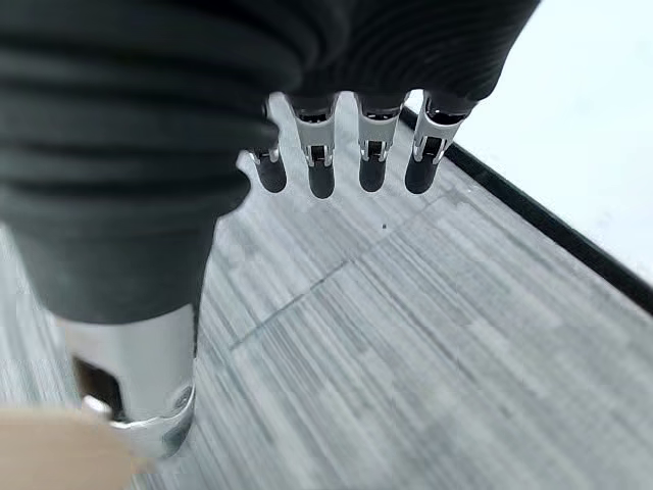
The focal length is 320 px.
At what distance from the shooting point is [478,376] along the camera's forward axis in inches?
22.16

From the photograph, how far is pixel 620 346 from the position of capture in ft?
1.820

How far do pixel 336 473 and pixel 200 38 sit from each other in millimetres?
622

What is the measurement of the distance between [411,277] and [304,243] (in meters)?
0.238

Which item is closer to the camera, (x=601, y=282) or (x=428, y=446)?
(x=428, y=446)

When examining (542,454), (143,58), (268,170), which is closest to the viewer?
(143,58)

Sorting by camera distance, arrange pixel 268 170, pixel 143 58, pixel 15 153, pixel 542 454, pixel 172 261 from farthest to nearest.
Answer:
pixel 542 454
pixel 268 170
pixel 172 261
pixel 15 153
pixel 143 58

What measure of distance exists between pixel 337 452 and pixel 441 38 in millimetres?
605

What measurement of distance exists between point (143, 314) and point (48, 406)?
0.756m

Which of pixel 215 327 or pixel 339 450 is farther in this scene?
pixel 215 327

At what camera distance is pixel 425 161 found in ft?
0.492

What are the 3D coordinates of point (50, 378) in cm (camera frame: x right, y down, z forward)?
(-53.7, 24.3, 67.0)

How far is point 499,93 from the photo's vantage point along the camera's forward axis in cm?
70.8

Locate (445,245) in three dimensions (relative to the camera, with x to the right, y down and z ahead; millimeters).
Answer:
(280, -32, 666)

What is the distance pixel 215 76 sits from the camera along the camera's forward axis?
0.043 m

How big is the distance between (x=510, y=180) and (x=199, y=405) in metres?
0.781

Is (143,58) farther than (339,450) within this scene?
No

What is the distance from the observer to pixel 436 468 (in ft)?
1.697

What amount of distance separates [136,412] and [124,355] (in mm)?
49

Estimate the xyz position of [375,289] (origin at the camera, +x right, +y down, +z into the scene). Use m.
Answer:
(0.134, 0.057, 0.648)

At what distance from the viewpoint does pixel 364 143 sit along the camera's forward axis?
146 mm

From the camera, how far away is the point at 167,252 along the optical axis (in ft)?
0.314

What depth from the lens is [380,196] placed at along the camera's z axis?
737 millimetres
